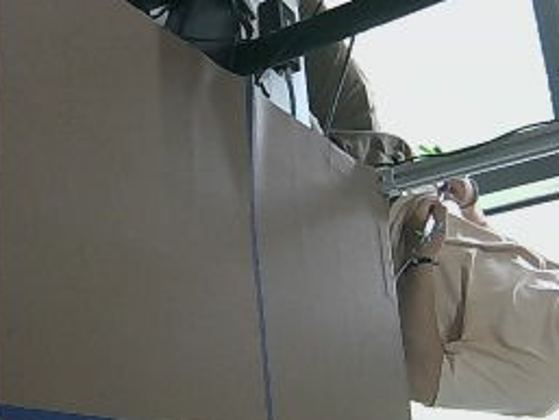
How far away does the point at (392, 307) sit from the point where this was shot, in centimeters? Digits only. 137.6
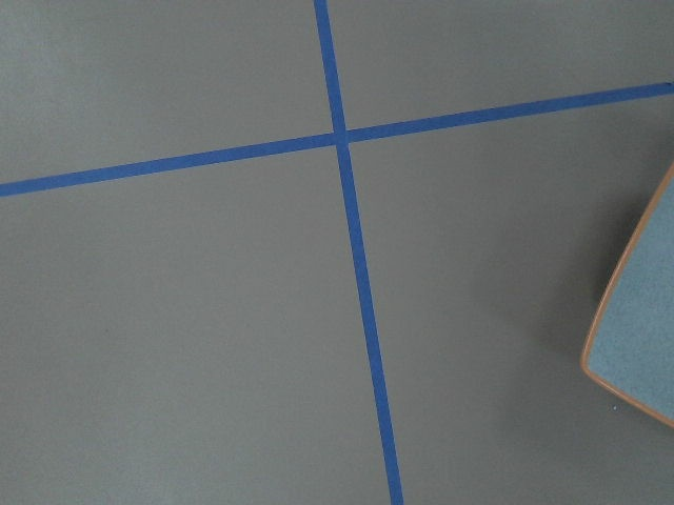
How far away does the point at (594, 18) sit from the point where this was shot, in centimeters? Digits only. 38.6
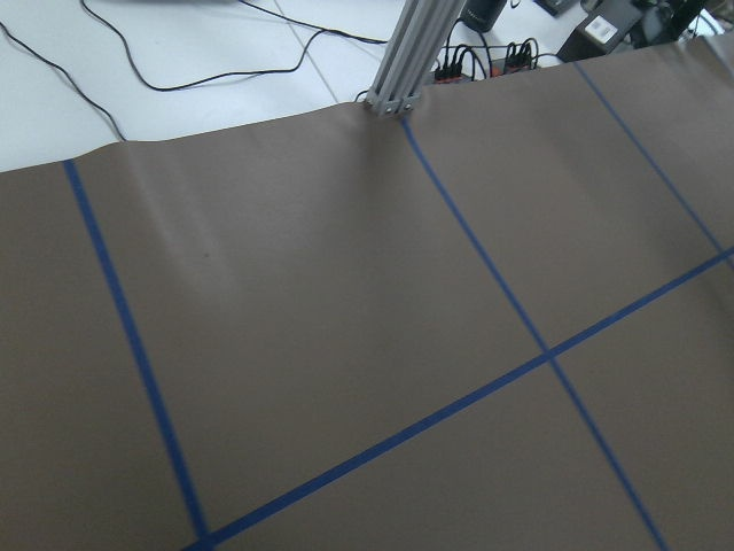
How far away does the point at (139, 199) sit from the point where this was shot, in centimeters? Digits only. 54.6
